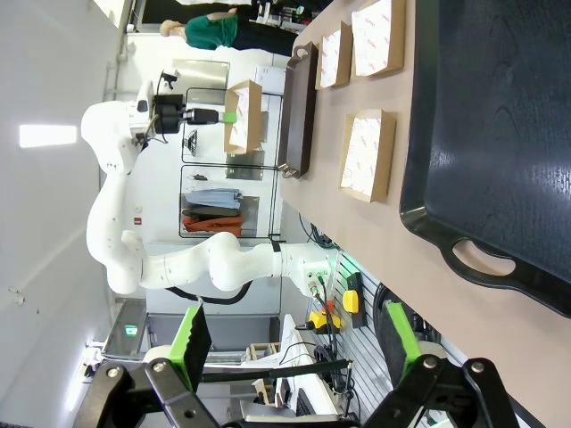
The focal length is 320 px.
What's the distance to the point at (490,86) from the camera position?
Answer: 26.7 cm
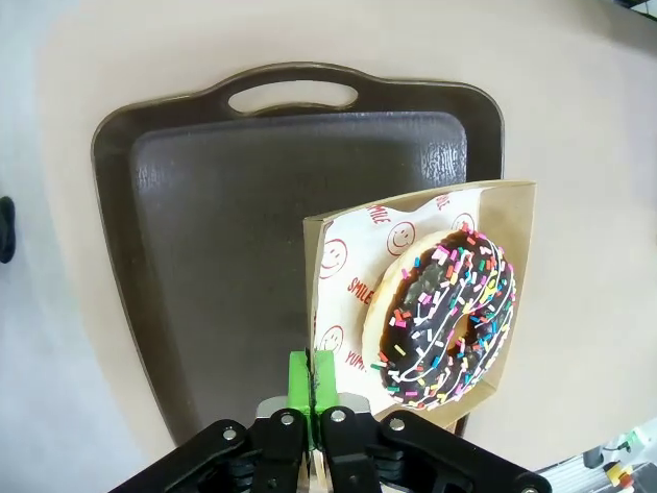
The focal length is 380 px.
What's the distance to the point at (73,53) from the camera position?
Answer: 21.9 cm
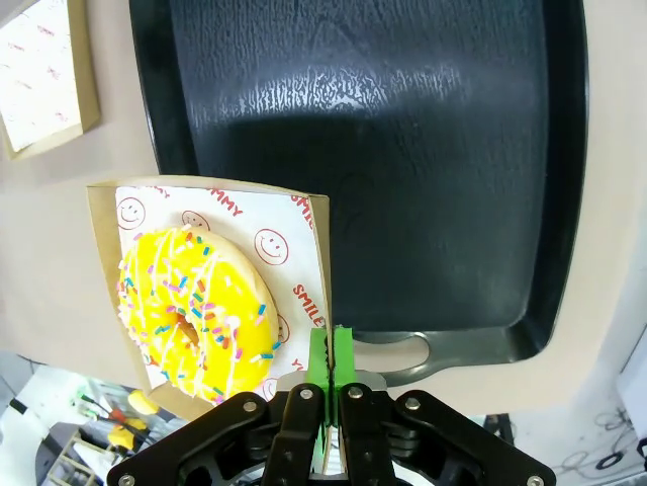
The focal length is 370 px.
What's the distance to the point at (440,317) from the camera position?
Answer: 28.7 cm
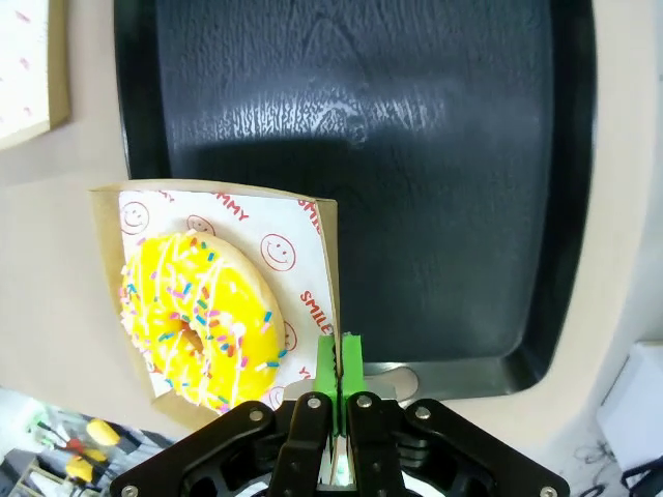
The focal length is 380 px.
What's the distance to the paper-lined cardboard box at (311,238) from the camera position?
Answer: 14.3 cm
